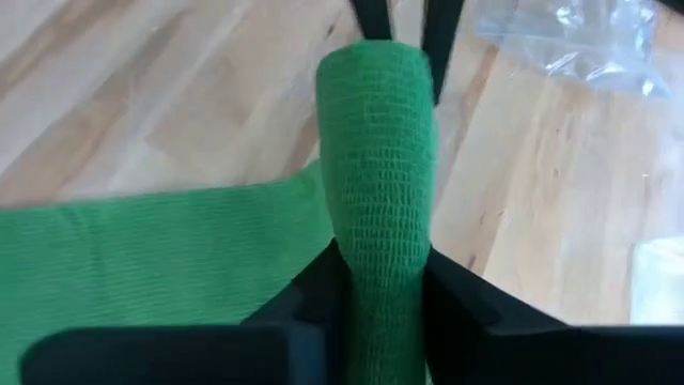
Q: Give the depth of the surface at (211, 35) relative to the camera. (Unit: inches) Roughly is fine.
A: 9 inches
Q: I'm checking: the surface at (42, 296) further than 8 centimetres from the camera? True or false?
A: true
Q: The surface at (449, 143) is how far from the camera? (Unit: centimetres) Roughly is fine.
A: 24 centimetres
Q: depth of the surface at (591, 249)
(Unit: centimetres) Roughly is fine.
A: 24 centimetres
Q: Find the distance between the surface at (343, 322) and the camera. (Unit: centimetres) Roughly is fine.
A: 8 centimetres
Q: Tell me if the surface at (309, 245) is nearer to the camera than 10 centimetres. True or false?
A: false
